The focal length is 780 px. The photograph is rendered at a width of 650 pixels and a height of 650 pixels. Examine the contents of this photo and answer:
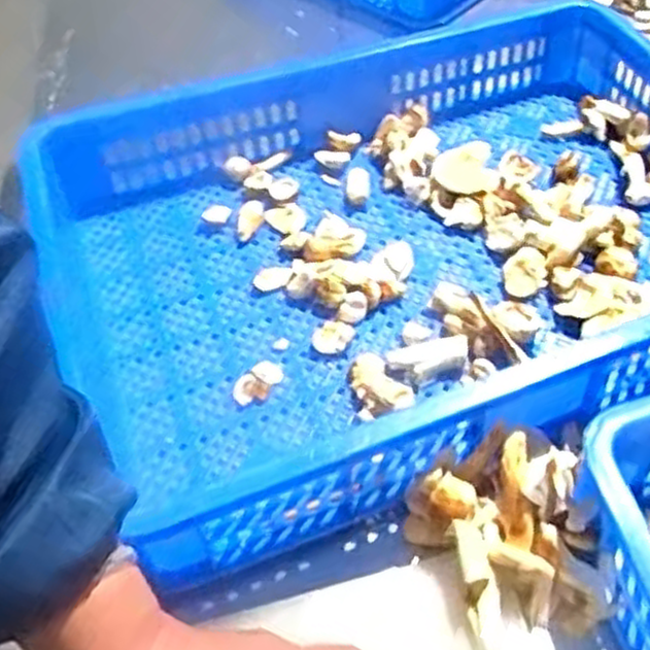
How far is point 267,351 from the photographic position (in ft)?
2.130

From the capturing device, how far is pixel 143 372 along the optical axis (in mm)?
646

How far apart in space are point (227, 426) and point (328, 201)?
25.7cm

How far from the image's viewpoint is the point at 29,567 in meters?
0.351

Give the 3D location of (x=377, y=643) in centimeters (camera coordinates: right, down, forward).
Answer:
(3.3, 19.3, 49.2)

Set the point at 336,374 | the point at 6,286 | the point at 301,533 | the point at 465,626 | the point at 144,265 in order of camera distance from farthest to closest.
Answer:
1. the point at 144,265
2. the point at 336,374
3. the point at 301,533
4. the point at 465,626
5. the point at 6,286

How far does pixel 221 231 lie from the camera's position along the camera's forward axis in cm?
73.0

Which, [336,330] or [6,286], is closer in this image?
[6,286]

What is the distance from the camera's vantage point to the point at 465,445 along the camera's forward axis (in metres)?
0.543

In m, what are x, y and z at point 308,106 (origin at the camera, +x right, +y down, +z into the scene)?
(-0.017, -0.224, 0.791)

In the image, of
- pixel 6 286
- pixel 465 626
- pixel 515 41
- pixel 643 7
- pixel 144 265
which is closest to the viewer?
pixel 6 286

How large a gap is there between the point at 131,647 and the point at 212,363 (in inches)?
11.48

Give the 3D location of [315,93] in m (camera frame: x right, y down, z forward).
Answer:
(-0.009, -0.238, 0.791)

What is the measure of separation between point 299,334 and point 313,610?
228 mm

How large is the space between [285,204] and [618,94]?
0.392 metres

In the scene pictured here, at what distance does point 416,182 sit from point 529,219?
0.380ft

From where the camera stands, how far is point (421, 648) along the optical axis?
1.604 feet

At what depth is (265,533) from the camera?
542mm

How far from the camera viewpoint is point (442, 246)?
709 mm

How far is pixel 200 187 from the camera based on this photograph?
782 mm

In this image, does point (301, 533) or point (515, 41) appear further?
point (515, 41)

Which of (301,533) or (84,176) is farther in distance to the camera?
(84,176)

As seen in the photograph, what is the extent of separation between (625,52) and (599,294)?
29.3cm
